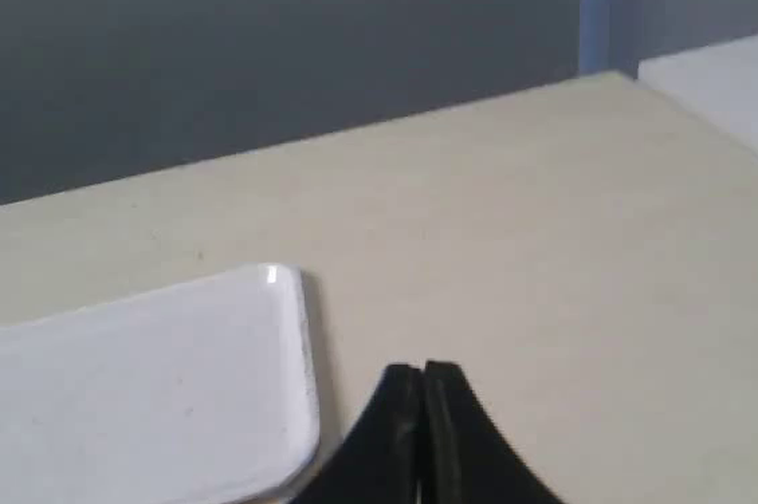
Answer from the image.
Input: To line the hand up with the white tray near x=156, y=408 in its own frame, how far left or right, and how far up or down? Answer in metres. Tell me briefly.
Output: It's 0.152 m left and 0.154 m down.
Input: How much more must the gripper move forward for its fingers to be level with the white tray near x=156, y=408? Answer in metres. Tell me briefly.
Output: About 0.222 m along the axis.
